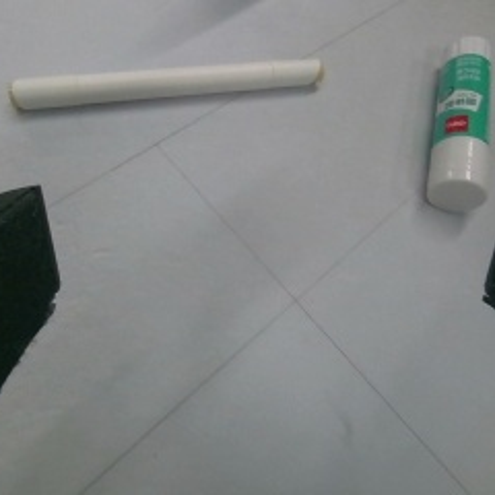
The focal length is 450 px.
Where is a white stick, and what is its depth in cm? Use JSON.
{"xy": [56, 91], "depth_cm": 19.3}
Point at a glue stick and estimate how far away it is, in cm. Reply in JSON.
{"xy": [460, 128], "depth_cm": 20.7}
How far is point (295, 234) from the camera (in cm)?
19.6
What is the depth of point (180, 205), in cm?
19.1
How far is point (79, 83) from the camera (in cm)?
19.6
